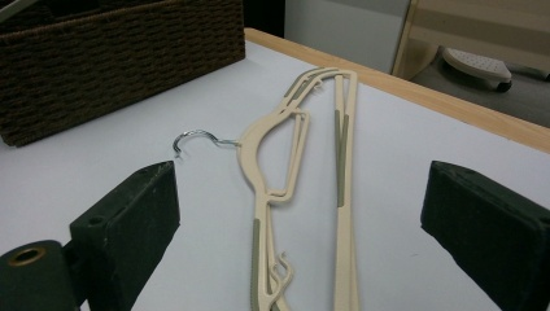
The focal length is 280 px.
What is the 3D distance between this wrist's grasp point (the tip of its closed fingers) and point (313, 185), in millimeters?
186

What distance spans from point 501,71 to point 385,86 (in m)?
1.459

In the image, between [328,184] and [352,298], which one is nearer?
[352,298]

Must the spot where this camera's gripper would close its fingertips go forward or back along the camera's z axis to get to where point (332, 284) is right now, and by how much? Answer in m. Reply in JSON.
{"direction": "forward", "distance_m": 0.106}

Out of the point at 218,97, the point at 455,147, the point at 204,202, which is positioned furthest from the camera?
the point at 218,97

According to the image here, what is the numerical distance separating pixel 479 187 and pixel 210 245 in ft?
0.703

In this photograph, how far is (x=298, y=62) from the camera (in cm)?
50.7

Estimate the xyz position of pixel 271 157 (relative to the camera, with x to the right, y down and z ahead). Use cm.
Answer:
(-0.2, 0.1, 32.6)

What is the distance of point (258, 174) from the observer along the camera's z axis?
11.88 inches

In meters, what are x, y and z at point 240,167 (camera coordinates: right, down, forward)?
(-0.037, 0.013, 0.317)

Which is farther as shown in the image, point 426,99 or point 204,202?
point 426,99

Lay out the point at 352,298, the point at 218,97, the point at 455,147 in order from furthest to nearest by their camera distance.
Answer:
1. the point at 218,97
2. the point at 455,147
3. the point at 352,298

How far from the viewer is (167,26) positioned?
1.315 ft

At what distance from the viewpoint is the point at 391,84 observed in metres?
0.477

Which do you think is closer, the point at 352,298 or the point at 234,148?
the point at 352,298

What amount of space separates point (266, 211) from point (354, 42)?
1.459 meters

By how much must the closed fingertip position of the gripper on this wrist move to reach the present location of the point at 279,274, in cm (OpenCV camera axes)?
(-0.4, 8.6, 11.3)

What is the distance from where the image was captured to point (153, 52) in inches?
15.87

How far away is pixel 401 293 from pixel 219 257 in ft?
0.478

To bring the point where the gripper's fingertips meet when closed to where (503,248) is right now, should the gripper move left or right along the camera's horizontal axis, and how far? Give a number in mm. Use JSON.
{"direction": "right", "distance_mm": 48}

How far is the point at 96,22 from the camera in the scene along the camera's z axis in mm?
340

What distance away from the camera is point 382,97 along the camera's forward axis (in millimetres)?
412

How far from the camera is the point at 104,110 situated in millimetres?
393

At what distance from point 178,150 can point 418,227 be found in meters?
0.267

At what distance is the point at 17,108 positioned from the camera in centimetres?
33.2

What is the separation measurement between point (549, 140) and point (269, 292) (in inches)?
15.85

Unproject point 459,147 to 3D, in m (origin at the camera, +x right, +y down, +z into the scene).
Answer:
(0.219, -0.011, 0.330)
